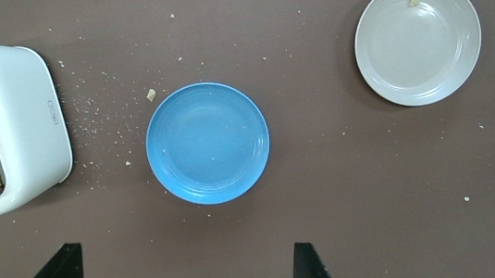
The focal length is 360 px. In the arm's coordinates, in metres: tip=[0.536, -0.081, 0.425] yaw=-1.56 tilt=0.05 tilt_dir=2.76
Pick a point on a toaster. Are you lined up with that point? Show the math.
Toaster: pixel (8, 81)
Where the gripper would land: (211, 117)
Offset right in the image ≈ -0.255 m
Offset up in the image ≈ 0.070 m
Image right, in the arm's axes = (cos(yaw), sin(yaw)) = (cos(-1.56), sin(-1.56)) = (0.011, -1.000)
Image up, in the arm's axes = (-sin(yaw), cos(yaw)) = (1.000, 0.011)
Move = offset right × image right + offset up × image up = -0.255 × (0.011, -1.000) + 0.070 × (1.000, 0.011) = (0.067, 0.256) m
Goal = tip + move = (0.536, -0.081) + (0.067, 0.256) = (0.603, 0.175) m
Length of the move = √(0.067² + 0.256²) = 0.265 m
Lined up (within 0.02 m)? 0.265 ≥ 0.02, so no
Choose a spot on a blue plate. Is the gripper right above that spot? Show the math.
Blue plate: pixel (207, 133)
Where the gripper would land: (211, 117)
Offset right in the image ≈ -0.007 m
Offset up in the image ≈ -0.027 m
Image right, in the arm's axes = (cos(yaw), sin(yaw)) = (cos(-1.56), sin(-1.56)) = (0.011, -1.000)
Image up, in the arm's axes = (-sin(yaw), cos(yaw)) = (1.000, 0.011)
Move = offset right × image right + offset up × image up = -0.007 × (0.011, -1.000) + (-0.027) × (1.000, 0.011) = (-0.027, 0.007) m
Goal = tip + move = (0.536, -0.081) + (-0.027, 0.007) = (0.509, -0.074) m
Length of the move = √((-0.027)² + 0.007²) = 0.028 m
Lined up (within 0.02 m)? 0.028 ≥ 0.02, so no
